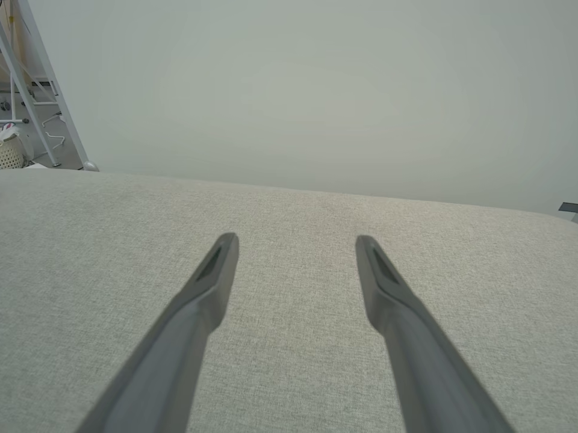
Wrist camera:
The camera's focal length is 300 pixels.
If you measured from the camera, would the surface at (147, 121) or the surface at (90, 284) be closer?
surface at (90, 284)
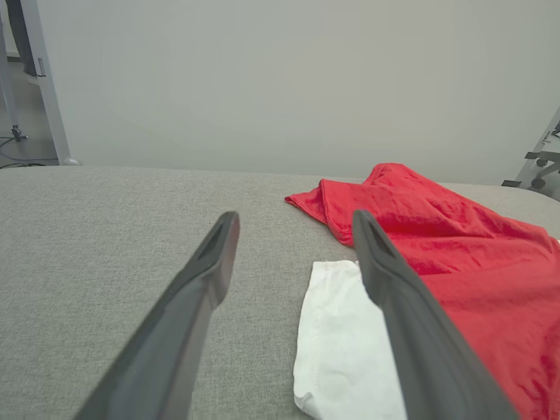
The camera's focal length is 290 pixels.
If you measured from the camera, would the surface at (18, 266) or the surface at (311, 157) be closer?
surface at (18, 266)
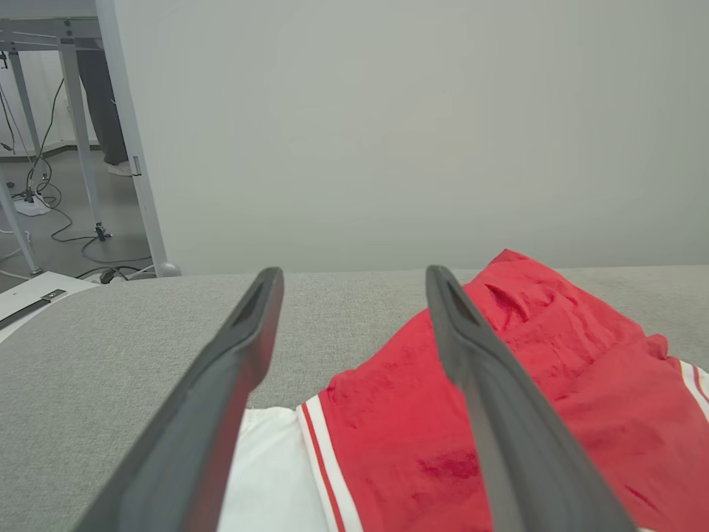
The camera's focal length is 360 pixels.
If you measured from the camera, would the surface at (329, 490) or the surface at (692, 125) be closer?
surface at (329, 490)
